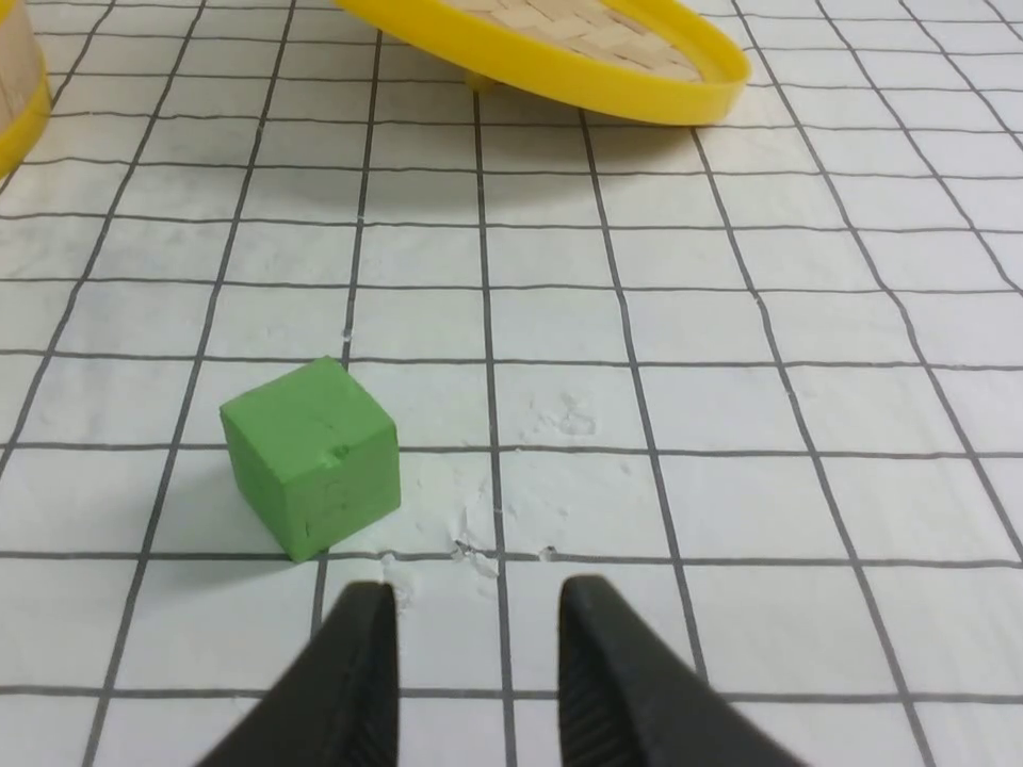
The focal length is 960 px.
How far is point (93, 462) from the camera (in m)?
0.29
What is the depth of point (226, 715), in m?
0.23
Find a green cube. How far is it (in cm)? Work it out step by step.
Location: (310, 429)
Edges: (275, 381), (357, 530)
Size in the image = √((357 − 275)² + (530 − 381)²) = 170 px
Actual size ≈ 4.6 cm
Depth = focal length × actual size ÷ size in the image = 960 × 4.6 ÷ 170 = 26.0 cm
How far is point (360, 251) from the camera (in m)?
0.37
